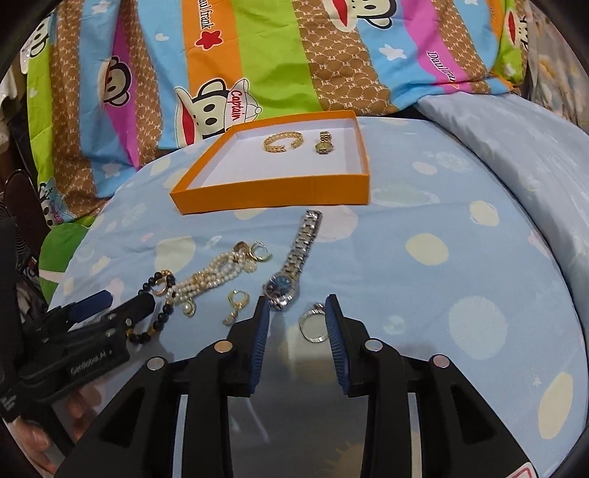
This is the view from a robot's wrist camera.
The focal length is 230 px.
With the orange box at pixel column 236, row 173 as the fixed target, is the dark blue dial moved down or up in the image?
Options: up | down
up
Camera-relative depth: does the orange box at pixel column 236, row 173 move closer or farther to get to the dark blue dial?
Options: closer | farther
closer
